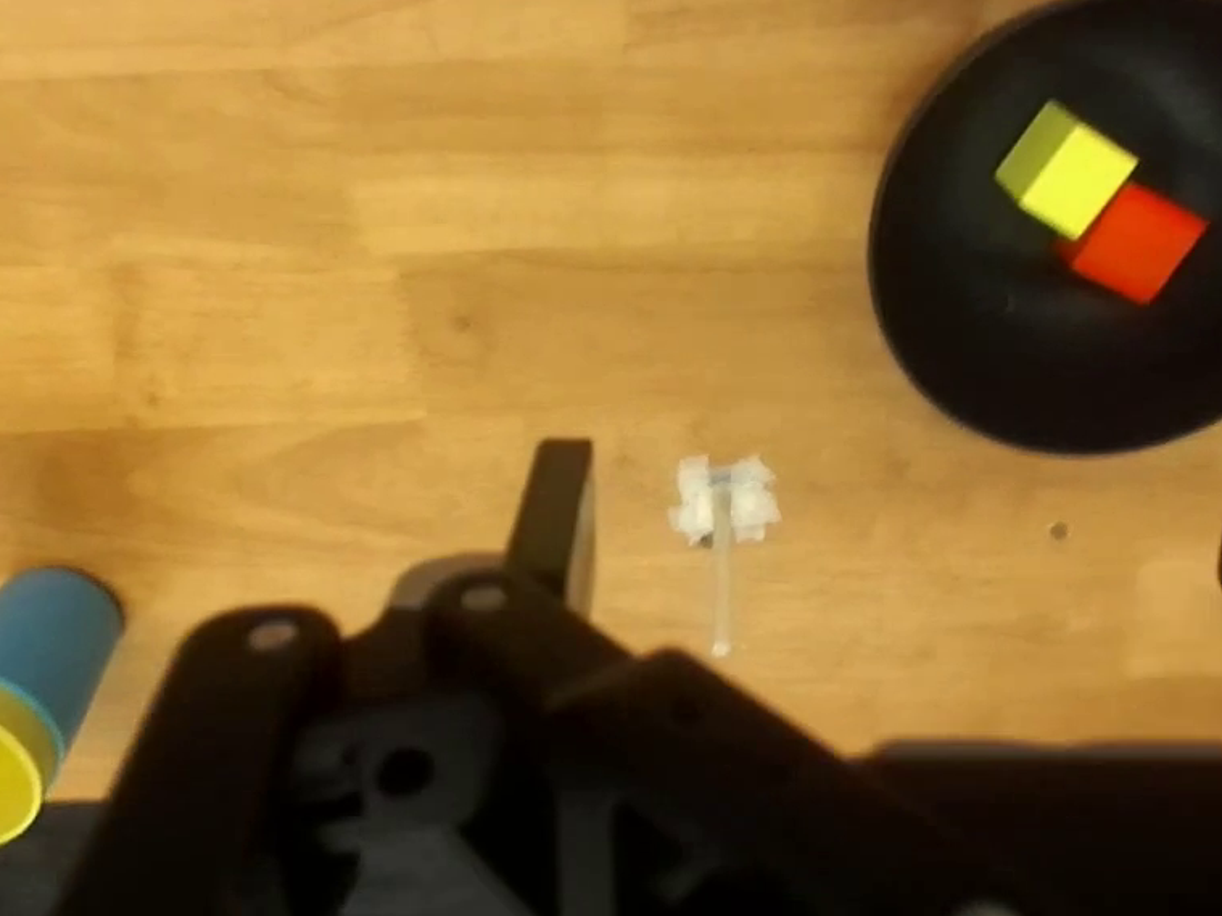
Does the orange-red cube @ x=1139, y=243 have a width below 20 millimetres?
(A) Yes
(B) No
B
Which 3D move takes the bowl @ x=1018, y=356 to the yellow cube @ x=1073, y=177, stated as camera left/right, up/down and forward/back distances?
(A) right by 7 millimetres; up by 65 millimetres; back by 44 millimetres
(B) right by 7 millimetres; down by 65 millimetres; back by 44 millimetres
A
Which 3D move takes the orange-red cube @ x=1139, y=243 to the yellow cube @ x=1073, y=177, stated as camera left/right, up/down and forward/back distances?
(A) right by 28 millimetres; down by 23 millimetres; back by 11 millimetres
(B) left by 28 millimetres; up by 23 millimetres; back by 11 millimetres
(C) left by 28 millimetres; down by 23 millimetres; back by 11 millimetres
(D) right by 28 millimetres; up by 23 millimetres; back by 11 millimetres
B
